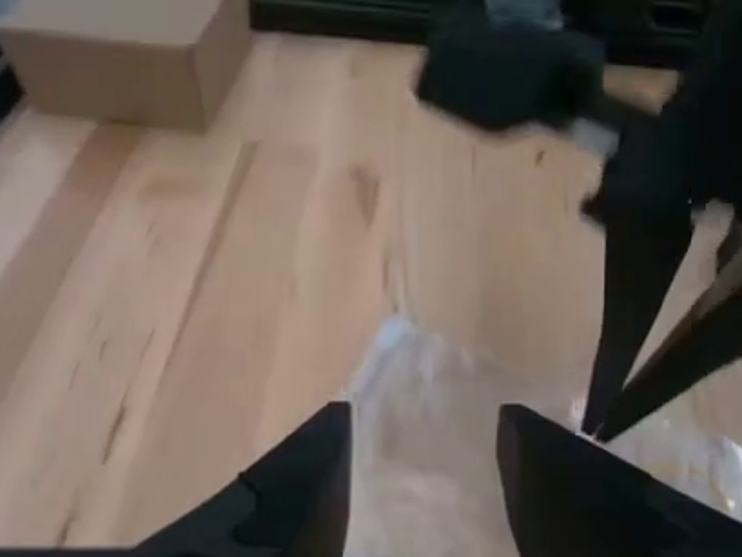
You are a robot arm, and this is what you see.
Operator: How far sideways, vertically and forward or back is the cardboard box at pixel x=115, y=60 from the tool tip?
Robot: Left: 14.9cm, up: 8.5cm, forward: 24.0cm.
